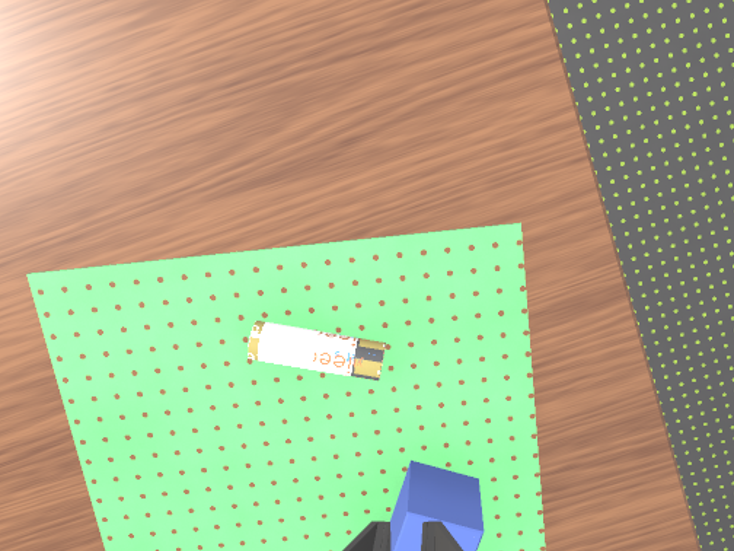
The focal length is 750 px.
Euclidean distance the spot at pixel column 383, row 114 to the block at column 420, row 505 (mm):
203
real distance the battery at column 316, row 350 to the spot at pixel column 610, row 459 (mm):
184
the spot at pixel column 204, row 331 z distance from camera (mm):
420
